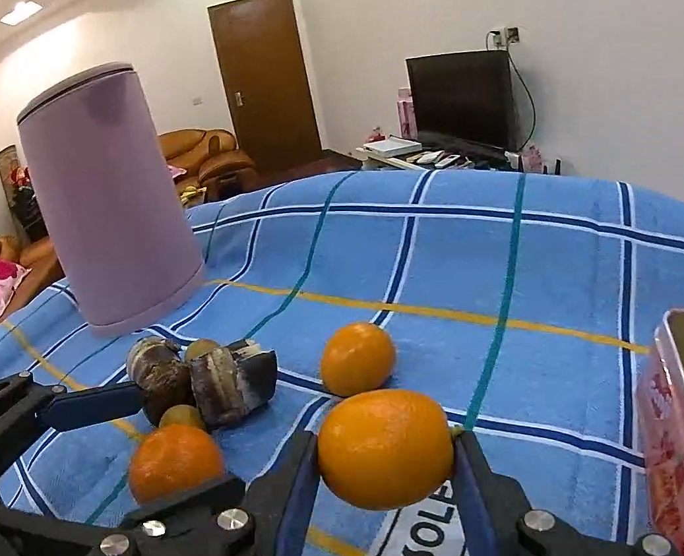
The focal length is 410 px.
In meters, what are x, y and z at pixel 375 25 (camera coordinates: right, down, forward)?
(0.184, -1.792, 2.443)

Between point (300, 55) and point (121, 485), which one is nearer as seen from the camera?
point (121, 485)

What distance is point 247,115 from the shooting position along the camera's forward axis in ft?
13.223

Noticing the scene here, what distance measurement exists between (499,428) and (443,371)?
0.048m

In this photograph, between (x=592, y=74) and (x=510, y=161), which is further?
(x=510, y=161)

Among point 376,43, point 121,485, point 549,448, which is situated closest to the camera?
point 549,448

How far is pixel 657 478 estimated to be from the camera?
10.8 centimetres

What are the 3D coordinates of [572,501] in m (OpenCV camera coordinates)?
(0.090, 0.085, 0.122)

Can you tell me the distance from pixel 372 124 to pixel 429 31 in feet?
3.897

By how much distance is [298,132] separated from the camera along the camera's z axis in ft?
14.025

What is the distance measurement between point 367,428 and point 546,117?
1688mm

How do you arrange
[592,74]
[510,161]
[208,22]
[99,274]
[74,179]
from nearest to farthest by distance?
[74,179]
[99,274]
[592,74]
[510,161]
[208,22]

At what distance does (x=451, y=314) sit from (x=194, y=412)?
0.163 metres

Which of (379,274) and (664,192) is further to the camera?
(664,192)

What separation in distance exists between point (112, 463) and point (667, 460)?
0.274 m

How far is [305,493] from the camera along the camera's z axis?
91 millimetres

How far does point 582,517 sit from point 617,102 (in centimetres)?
143.1

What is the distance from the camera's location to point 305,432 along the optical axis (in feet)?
0.364

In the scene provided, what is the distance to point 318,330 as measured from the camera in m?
0.261

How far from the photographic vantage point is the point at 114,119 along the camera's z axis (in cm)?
27.3

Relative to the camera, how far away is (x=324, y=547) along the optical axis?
5.15 inches

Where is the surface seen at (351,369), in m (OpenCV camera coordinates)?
(0.005, 0.045, 0.196)

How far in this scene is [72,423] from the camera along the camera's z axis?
0.504ft
